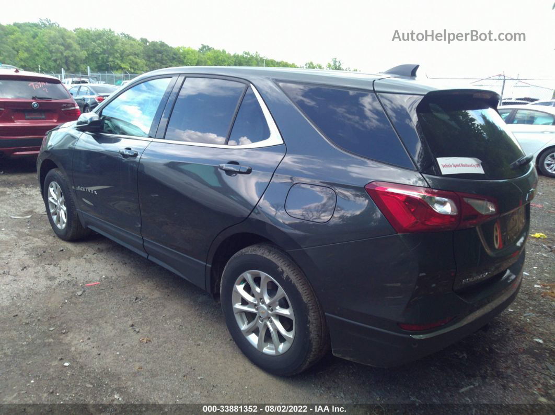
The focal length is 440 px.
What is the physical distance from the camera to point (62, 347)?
290 cm

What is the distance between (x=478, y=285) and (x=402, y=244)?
0.62 metres

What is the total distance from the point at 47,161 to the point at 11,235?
0.94m

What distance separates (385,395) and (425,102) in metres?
1.65

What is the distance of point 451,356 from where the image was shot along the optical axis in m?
2.90

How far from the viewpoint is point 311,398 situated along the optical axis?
2.51 metres

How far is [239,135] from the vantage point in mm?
2824

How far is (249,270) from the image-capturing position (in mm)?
2637

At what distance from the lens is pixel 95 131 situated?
4.02 meters

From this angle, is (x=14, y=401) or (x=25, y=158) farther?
(x=25, y=158)

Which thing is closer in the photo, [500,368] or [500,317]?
[500,368]

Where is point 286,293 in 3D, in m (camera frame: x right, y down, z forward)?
(0.05, 0.48, 2.44)

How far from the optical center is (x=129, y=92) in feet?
13.0

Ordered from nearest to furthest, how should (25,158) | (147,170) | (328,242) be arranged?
1. (328,242)
2. (147,170)
3. (25,158)

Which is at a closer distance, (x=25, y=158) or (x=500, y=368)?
(x=500, y=368)

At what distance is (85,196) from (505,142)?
3551mm

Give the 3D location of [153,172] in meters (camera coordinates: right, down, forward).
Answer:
(-0.91, -0.26, 3.24)

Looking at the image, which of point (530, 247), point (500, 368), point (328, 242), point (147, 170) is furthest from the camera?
point (530, 247)

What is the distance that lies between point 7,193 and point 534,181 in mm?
7001

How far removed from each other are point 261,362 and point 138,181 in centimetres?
167

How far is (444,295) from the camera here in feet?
6.89

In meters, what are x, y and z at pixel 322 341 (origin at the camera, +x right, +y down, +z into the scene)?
(0.25, 0.74, 2.41)

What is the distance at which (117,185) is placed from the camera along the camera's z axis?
12.0 feet
